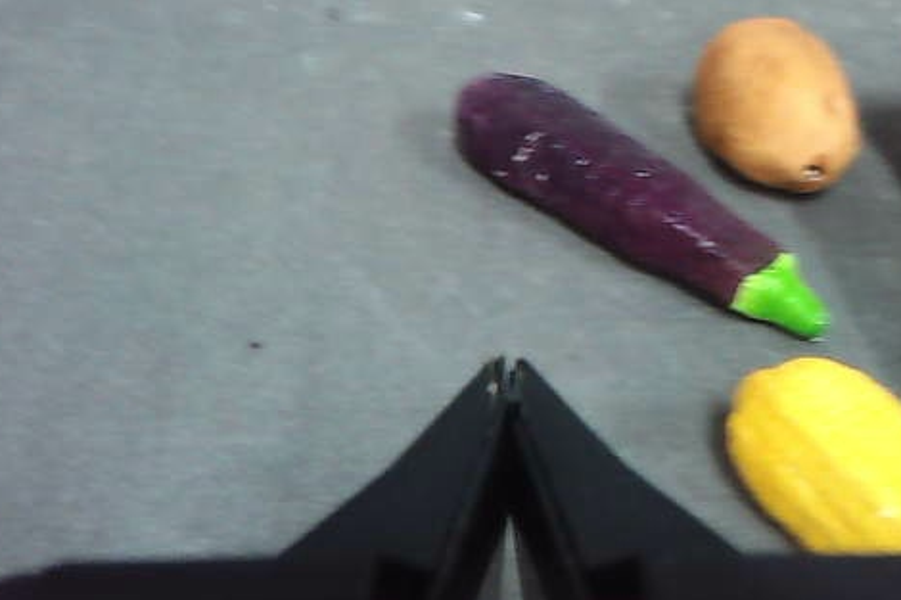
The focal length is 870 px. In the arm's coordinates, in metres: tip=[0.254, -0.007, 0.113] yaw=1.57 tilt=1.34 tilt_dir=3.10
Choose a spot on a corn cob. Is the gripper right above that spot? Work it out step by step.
Corn cob: at (886, 480)
Where the gripper would land: below the image
Gap right in the image ~ 0.101 m
Gap up in the image ~ 0.044 m
Image right, in the arm's axes = (cos(yaw), sin(yaw)) = (cos(1.57), sin(1.57)) = (0.001, 1.000)
Image up, in the arm's axes = (-sin(yaw), cos(yaw)) = (-1.000, 0.001)
Move = gap right * image right + gap up * image up = 0.101 * (0.001, 1.000) + 0.044 * (-1.000, 0.001) = (-0.044, 0.101) m
Target = tip + move = (0.254, -0.007) + (-0.044, 0.101) = (0.210, 0.094) m
Length of the move = sqrt((-0.044)**2 + 0.101**2) = 0.110 m
Lined up (within 0.02 m)? 0.110 >= 0.02, so no
